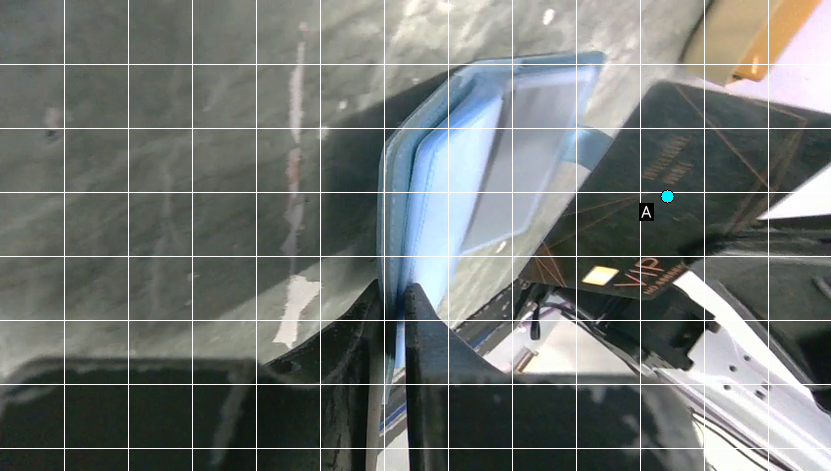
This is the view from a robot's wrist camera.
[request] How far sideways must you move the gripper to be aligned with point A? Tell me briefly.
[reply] 7.8 cm right to line up with point A.
